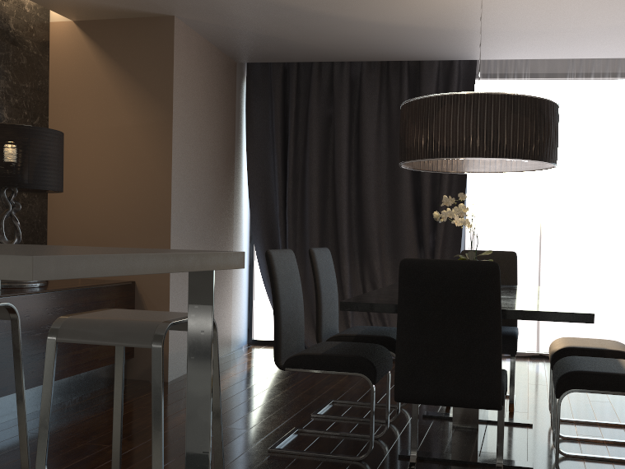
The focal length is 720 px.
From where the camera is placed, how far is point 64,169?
17.3 ft

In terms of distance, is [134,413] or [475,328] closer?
[475,328]

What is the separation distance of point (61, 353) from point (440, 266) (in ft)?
8.62

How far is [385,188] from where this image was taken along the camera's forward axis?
6.36 m

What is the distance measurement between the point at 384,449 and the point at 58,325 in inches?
78.0

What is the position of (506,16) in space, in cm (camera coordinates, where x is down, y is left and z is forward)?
(-143, -128, 473)

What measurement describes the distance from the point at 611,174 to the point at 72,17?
4456 mm

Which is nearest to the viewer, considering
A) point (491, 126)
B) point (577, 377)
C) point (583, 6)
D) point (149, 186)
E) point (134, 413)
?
point (577, 377)

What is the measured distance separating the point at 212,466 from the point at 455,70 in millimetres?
4148

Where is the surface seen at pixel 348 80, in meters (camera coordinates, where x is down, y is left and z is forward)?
(-1.34, -0.32, 6.32)

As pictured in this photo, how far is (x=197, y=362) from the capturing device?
5.84ft

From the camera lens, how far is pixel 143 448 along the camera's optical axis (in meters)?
3.49

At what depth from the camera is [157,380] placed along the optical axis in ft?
6.25

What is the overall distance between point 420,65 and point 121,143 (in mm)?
2629

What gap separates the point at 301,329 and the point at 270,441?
1.91ft

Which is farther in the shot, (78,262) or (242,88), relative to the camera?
(242,88)

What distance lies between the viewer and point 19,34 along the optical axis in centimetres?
500

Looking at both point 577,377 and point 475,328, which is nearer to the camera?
point 475,328

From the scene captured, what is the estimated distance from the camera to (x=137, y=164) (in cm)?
509

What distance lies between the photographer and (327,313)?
4.20 m

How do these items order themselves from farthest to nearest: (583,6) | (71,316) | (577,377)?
1. (583,6)
2. (577,377)
3. (71,316)

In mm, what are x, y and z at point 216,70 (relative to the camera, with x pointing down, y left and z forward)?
(-1297, 756, 5826)

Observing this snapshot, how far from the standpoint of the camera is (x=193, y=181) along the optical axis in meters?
5.41
